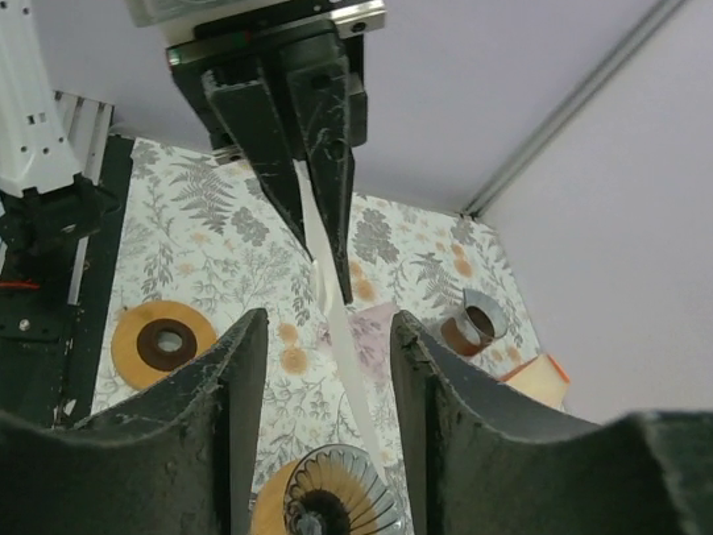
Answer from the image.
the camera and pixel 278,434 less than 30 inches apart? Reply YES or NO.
YES
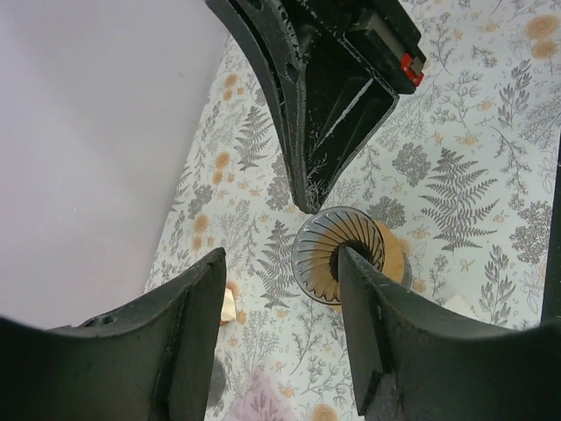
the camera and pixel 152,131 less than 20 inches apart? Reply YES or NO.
NO
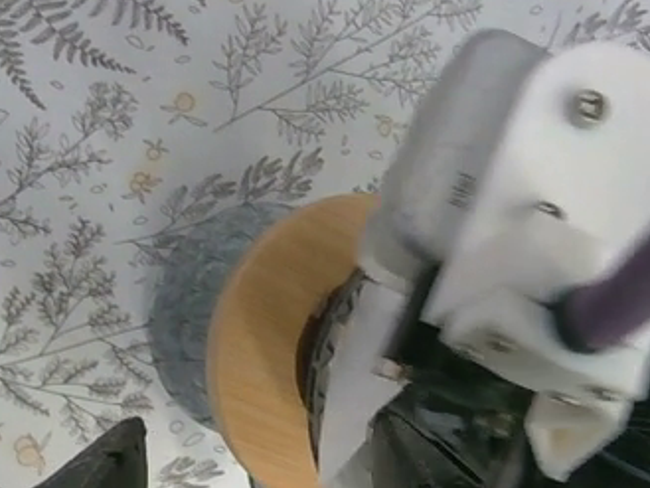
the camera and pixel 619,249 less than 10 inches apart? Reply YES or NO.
YES
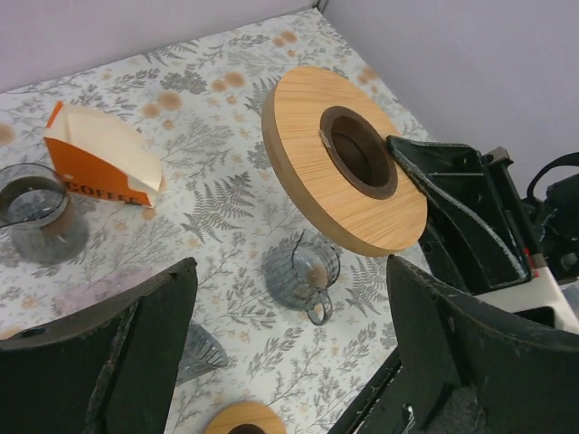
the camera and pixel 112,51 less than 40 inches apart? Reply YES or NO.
YES
